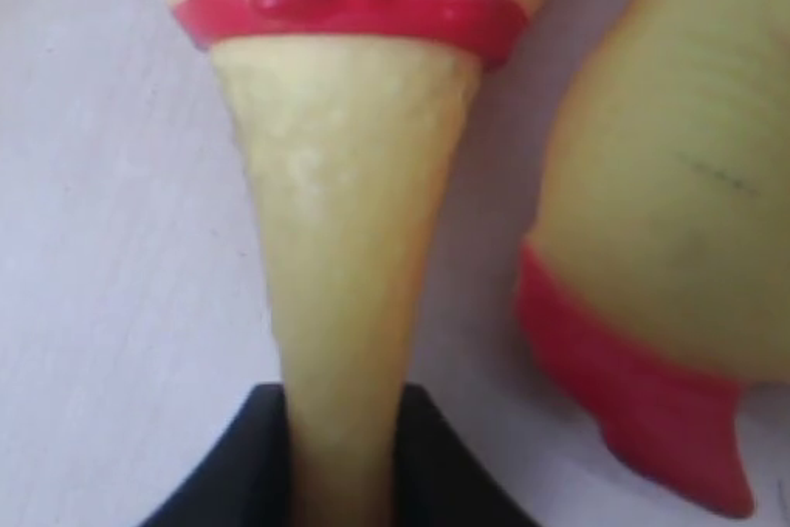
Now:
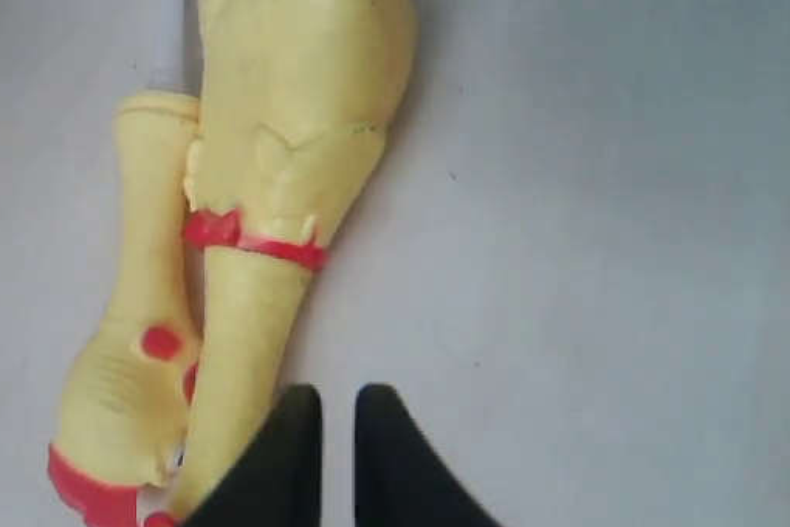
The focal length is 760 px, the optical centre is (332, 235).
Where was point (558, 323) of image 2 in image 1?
out of view
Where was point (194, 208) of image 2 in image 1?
out of view
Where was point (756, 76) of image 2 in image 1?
out of view
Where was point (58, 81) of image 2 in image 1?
out of view
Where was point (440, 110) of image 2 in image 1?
out of view
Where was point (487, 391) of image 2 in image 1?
out of view
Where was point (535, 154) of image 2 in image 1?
out of view
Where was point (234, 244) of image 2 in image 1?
out of view
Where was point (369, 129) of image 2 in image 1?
out of view
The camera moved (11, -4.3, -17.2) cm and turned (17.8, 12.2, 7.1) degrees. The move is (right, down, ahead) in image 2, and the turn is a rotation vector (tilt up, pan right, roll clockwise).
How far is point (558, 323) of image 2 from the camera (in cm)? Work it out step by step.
In image 1: out of view, so can't triangulate
Depth by eye ≈ 28.3 cm
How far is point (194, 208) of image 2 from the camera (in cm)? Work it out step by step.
In image 1: out of view, so can't triangulate
Depth by eye ≈ 29.8 cm
